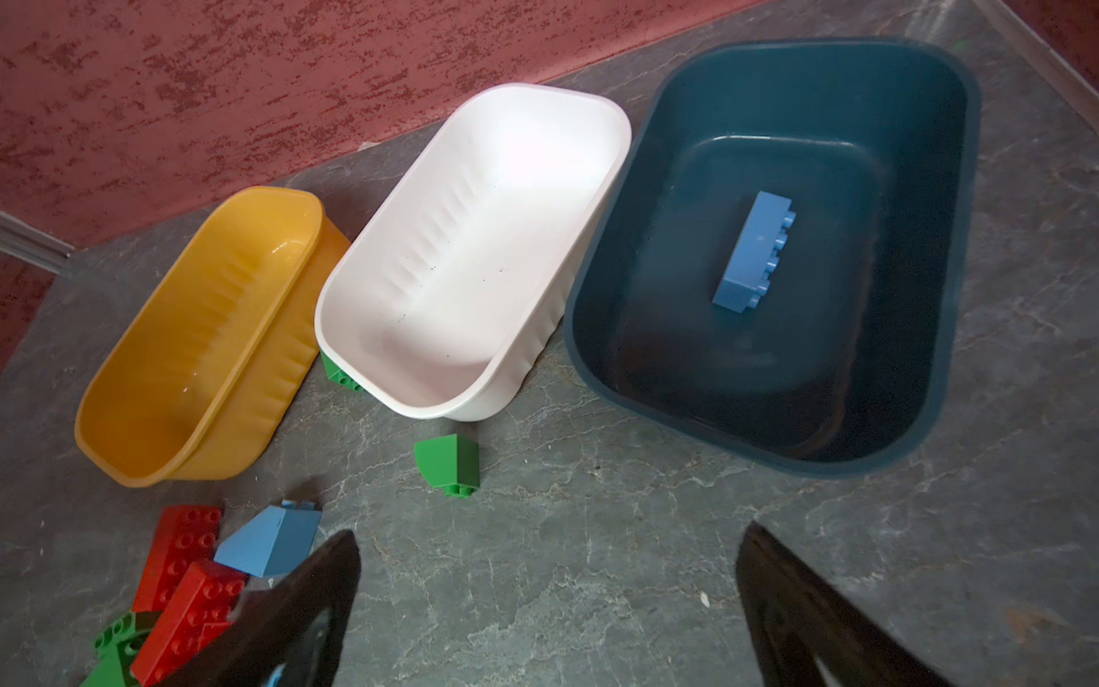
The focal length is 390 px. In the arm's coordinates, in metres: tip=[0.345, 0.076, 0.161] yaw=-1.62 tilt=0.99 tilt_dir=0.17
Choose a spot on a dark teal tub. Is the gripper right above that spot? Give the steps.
Dark teal tub: pixel (684, 368)
Going straight down, the gripper lands at: (622, 552)
Offset right in the picture: about 0.049 m
Offset up in the picture: about 0.097 m
Picture right, in the arm's axes = (cos(yaw), sin(yaw)) = (cos(-1.62), sin(-1.62)) = (-0.049, -0.999)
Picture up, in the arm's axes = (-sin(yaw), cos(yaw)) = (0.999, -0.049)
Move = offset right * picture right + offset up * picture up = 0.049 * (-0.049, -0.999) + 0.097 * (0.999, -0.049) = (0.095, -0.054) m
Target = tip + move = (0.345, 0.076) + (0.095, -0.054) = (0.440, 0.022) m
Length of the move = sqrt(0.095^2 + (-0.054)^2) = 0.109 m
Lined up (within 0.02 m)? 0.109 >= 0.02, so no
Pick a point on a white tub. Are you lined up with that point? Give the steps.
White tub: pixel (475, 238)
Going straight down, the gripper lands at: (622, 552)
Offset right in the picture: about -0.103 m
Offset up in the picture: about 0.231 m
Picture right, in the arm's axes = (cos(yaw), sin(yaw)) = (cos(-1.62), sin(-1.62)) = (-0.049, -0.999)
Picture up, in the arm's axes = (-sin(yaw), cos(yaw)) = (0.999, -0.049)
Move = offset right * picture right + offset up * picture up = -0.103 * (-0.049, -0.999) + 0.231 * (0.999, -0.049) = (0.236, 0.092) m
Target = tip + move = (0.345, 0.076) + (0.236, 0.092) = (0.581, 0.168) m
Length of the move = sqrt(0.236^2 + 0.092^2) = 0.253 m
Lined up (within 0.02 m)? 0.253 >= 0.02, so no
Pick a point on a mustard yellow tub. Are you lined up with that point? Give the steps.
Mustard yellow tub: pixel (268, 393)
Going straight down, the gripper lands at: (622, 552)
Offset right in the picture: about -0.266 m
Offset up in the picture: about 0.107 m
Picture right, in the arm's axes = (cos(yaw), sin(yaw)) = (cos(-1.62), sin(-1.62)) = (-0.049, -0.999)
Picture up, in the arm's axes = (-sin(yaw), cos(yaw)) = (0.999, -0.049)
Move = offset right * picture right + offset up * picture up = -0.266 * (-0.049, -0.999) + 0.107 * (0.999, -0.049) = (0.120, 0.260) m
Target = tip + move = (0.345, 0.076) + (0.120, 0.260) = (0.465, 0.336) m
Length of the move = sqrt(0.120^2 + 0.260^2) = 0.286 m
Lined up (within 0.02 m)? 0.286 >= 0.02, so no
